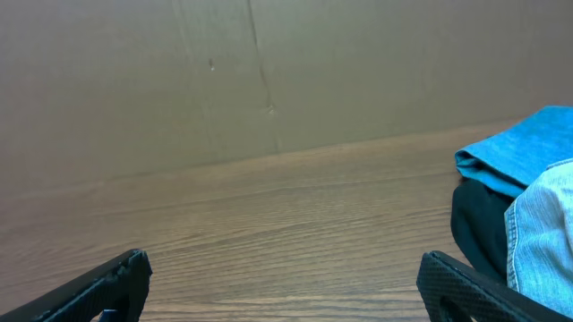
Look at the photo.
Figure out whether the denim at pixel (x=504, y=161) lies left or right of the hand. right
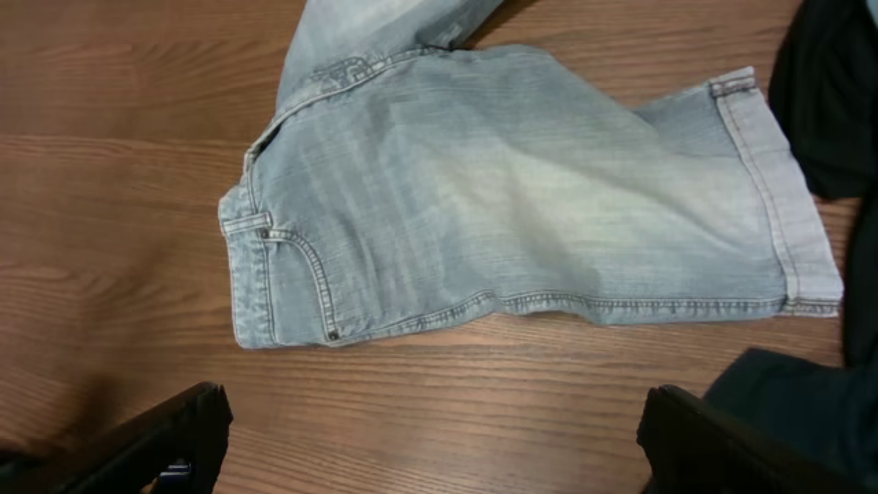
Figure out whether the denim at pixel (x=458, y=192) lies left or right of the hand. right
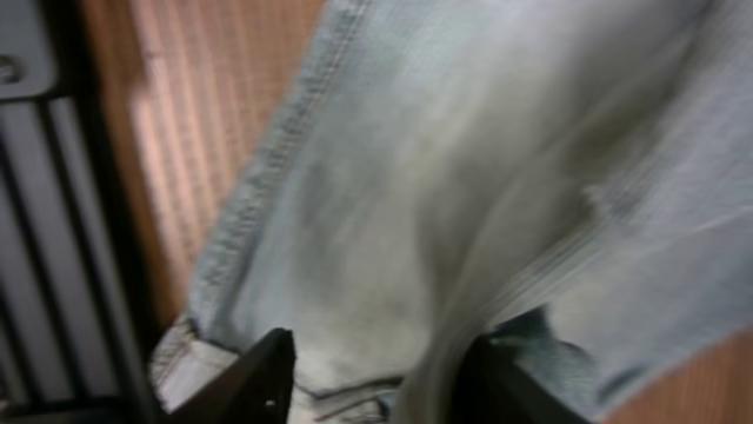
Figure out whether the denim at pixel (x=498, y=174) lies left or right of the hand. right
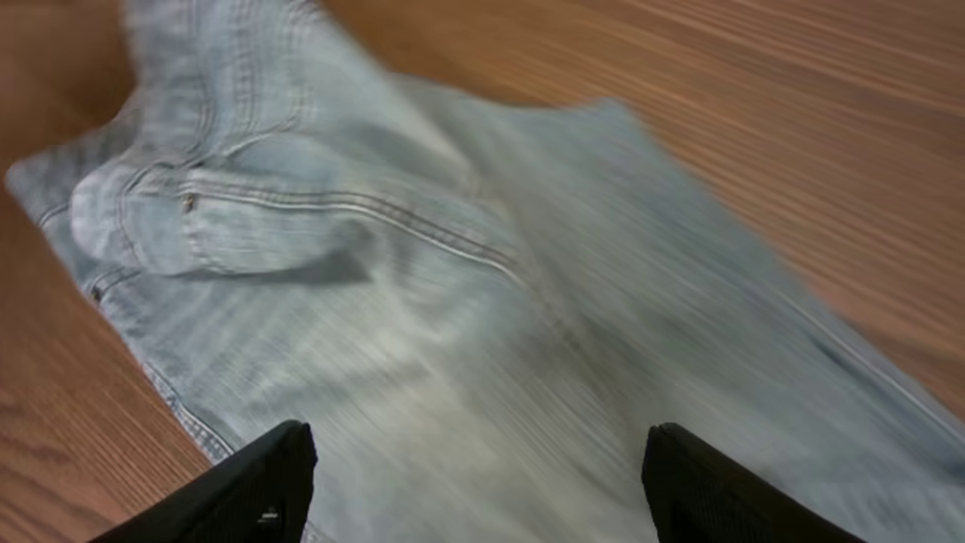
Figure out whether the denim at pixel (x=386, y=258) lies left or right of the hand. left
